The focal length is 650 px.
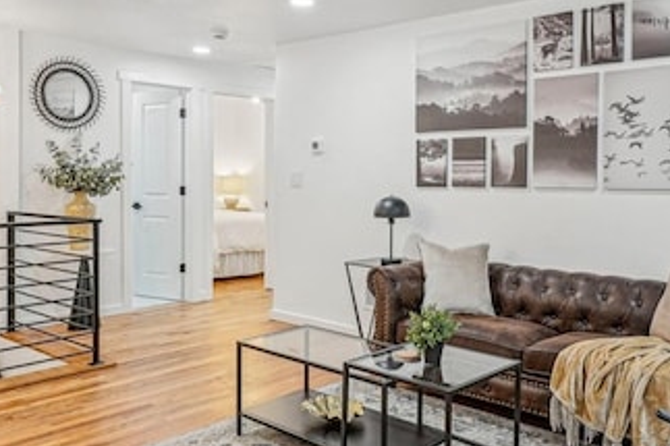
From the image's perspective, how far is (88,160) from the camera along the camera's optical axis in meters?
5.98

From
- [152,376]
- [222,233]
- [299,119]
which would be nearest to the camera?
[152,376]

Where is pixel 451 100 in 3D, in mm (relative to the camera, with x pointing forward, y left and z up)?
(4590, -839, 887)

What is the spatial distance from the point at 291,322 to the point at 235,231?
9.13 ft

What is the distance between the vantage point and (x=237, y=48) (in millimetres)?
6115

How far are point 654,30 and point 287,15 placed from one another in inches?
98.3

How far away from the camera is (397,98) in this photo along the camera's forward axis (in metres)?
4.94

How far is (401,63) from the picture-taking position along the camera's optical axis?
192 inches

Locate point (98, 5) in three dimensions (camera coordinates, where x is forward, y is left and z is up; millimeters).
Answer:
(4581, 1658, 1544)

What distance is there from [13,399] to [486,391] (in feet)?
8.89

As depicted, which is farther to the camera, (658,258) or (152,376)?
(152,376)

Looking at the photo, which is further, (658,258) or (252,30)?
(252,30)

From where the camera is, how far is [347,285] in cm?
540

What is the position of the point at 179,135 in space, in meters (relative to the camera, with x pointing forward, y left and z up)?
(6.77, 1.59, 0.92)

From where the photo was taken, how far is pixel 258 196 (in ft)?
33.7

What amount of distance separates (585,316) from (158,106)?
16.1ft

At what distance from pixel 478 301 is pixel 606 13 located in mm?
1916

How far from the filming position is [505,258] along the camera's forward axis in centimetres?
440

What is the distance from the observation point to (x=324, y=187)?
18.1 ft

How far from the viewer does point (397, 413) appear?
361cm

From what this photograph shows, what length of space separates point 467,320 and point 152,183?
4259 millimetres

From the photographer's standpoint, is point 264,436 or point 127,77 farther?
point 127,77

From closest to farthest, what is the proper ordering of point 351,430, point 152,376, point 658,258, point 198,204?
point 351,430 → point 658,258 → point 152,376 → point 198,204
